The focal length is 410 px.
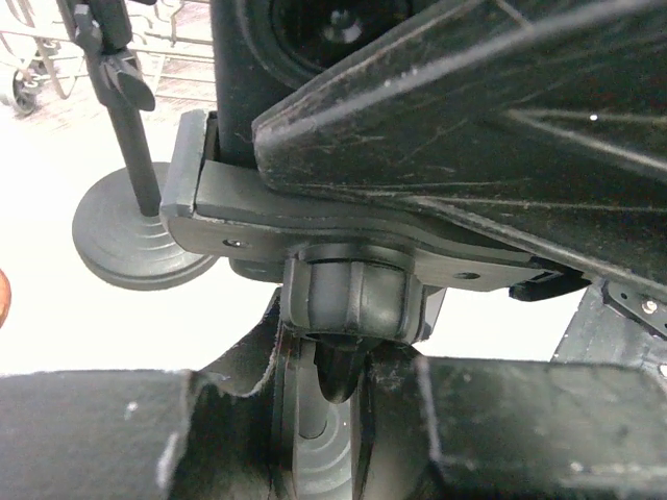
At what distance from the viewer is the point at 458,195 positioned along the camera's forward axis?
0.06 meters

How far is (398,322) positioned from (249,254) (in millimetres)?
36

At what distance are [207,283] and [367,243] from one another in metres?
0.24

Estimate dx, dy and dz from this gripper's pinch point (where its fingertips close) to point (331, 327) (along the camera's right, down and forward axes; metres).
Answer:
(0.003, -0.004, -0.073)

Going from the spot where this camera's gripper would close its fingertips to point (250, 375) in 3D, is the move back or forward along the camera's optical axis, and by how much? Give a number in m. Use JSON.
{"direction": "back", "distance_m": 0.074}

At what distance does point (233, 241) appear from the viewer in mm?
82

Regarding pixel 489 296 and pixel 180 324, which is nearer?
pixel 180 324

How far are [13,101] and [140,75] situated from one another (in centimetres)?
22.4

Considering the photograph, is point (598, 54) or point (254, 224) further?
point (254, 224)

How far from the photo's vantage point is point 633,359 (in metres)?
0.33

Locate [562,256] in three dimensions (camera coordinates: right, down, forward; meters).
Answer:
(0.037, 0.001, 0.066)

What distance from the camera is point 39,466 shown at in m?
0.03

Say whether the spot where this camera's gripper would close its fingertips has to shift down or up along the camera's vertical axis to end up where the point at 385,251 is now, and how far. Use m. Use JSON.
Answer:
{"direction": "up", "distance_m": 0.018}

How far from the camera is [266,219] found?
7.2 centimetres

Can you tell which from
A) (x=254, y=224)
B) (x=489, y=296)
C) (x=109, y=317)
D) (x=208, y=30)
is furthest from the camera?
(x=208, y=30)

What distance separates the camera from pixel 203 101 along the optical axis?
0.40 m

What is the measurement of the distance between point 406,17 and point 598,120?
2.5cm

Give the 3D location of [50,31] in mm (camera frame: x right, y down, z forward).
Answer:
(-191, -148, 272)

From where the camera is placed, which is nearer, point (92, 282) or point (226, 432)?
point (226, 432)

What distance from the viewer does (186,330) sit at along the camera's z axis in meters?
0.28

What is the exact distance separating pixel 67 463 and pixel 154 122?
15.63 inches

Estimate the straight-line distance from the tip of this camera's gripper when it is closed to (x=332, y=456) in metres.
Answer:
0.14

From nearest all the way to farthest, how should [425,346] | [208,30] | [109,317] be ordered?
1. [109,317]
2. [425,346]
3. [208,30]

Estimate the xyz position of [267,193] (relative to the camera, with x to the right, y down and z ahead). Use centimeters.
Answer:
(-1.2, -1.0, 7.2)

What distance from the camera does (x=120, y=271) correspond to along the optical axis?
0.28m

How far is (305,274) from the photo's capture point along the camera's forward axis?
0.08 metres

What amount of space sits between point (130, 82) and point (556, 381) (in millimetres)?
205
